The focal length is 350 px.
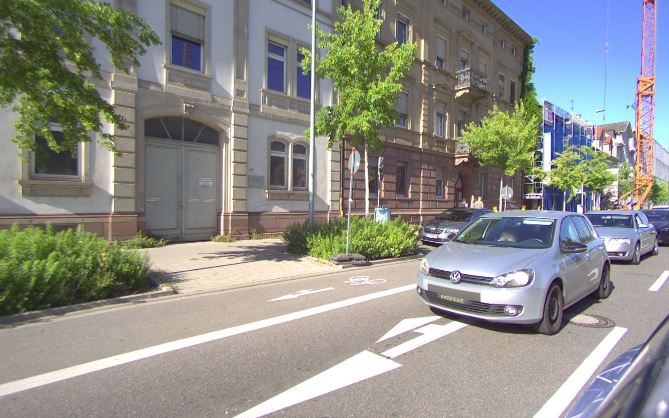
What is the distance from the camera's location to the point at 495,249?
4.62 meters

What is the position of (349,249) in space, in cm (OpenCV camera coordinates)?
(50, 112, 904)

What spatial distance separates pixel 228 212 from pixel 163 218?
6.77 feet

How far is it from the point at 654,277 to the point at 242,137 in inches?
470

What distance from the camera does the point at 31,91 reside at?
5.69m

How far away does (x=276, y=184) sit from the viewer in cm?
1368

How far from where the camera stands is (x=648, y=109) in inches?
1321

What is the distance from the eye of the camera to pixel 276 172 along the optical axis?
1375cm

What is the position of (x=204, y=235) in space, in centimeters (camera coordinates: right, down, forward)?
(-438, 102, 1208)

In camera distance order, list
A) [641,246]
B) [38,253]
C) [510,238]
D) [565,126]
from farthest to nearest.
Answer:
[565,126] → [641,246] → [510,238] → [38,253]

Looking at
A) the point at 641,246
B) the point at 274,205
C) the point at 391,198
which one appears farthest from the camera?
the point at 391,198

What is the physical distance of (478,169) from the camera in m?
23.7

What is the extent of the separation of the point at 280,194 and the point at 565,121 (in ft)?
97.9

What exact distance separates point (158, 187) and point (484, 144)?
16.3 metres

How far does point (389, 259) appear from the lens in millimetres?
9579

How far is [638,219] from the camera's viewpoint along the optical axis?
11236 millimetres

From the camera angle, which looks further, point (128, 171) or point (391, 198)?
point (391, 198)

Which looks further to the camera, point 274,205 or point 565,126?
point 565,126

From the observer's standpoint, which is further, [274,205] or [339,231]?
[274,205]

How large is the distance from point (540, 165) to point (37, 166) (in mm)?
32849

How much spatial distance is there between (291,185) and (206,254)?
5426mm

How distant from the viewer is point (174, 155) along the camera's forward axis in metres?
11.4

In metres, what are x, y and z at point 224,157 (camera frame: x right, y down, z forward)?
(-3.71, -1.59, 12.13)
